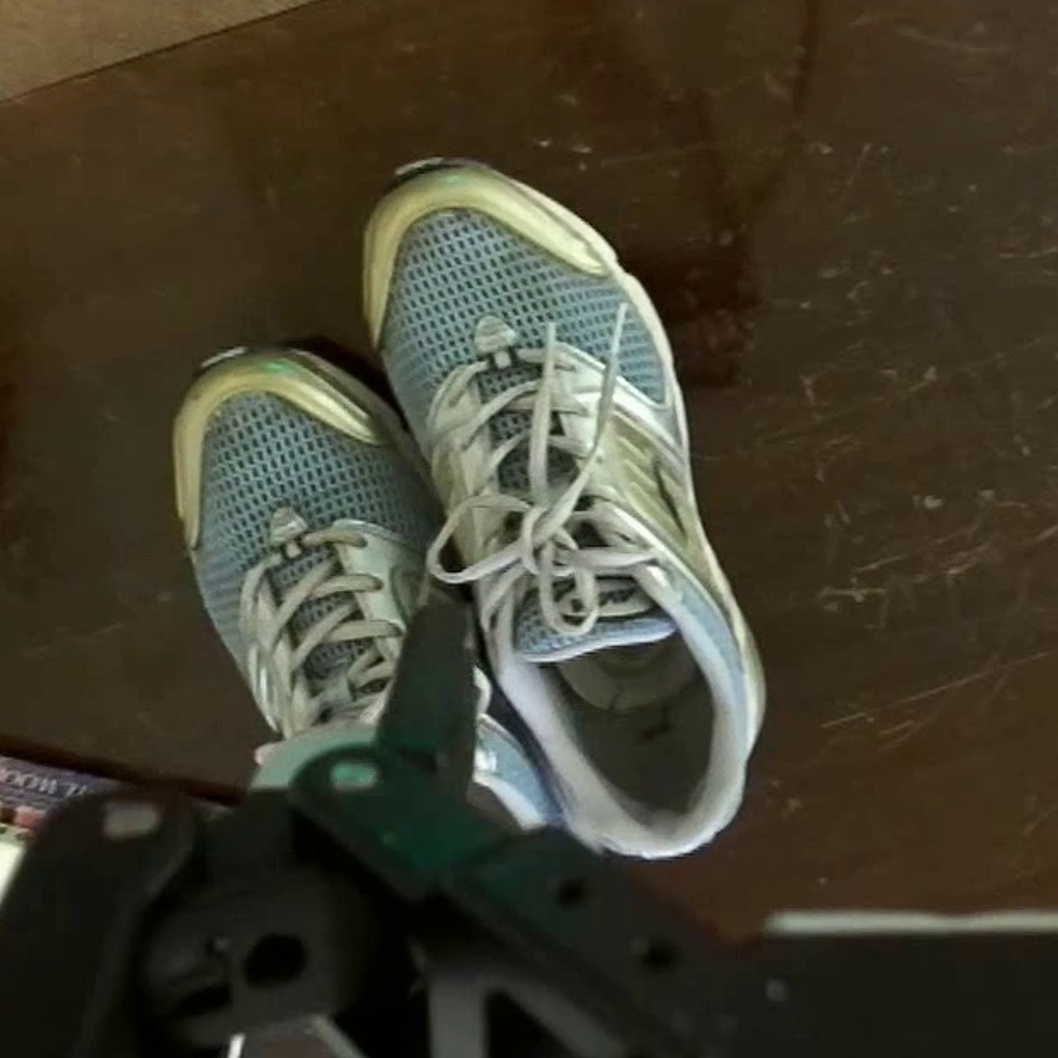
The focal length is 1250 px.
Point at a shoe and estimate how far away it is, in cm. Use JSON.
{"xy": [517, 334], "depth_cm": 44.1}
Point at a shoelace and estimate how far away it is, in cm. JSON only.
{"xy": [547, 564], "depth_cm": 39.3}
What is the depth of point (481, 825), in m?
0.107
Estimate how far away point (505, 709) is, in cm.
43.9
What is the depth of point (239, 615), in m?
0.474
